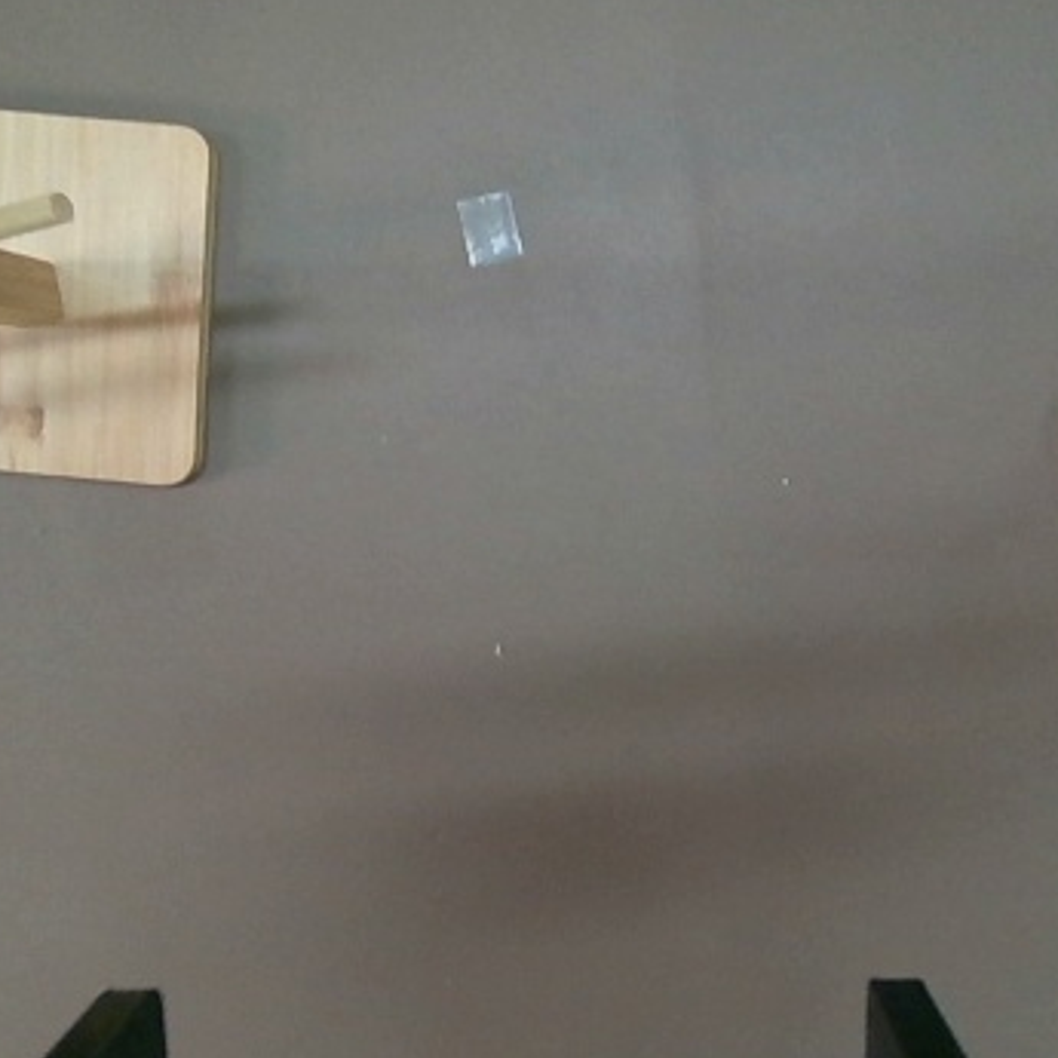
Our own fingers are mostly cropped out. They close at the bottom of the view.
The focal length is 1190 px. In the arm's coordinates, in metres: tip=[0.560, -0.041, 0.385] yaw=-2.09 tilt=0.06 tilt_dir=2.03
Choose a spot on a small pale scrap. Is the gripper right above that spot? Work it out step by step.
Small pale scrap: at (489, 228)
Where the gripper would land: (605, 582)
Offset right in the image ≈ -0.048 m
Offset up in the image ≈ 0.158 m
Image right, in the arm's axes = (cos(yaw), sin(yaw)) = (cos(-2.09), sin(-2.09)) = (-0.496, -0.868)
Image up, in the arm's axes = (-sin(yaw), cos(yaw)) = (0.868, -0.496)
Move = offset right * image right + offset up * image up = -0.048 * (-0.496, -0.868) + 0.158 * (0.868, -0.496) = (0.161, -0.037) m
New position = tip + move = (0.560, -0.041) + (0.161, -0.037) = (0.721, -0.078) m
Length of the move = sqrt(0.161^2 + (-0.037)^2) = 0.165 m
Lined up (within 0.02 m)? 0.165 >= 0.02, so no
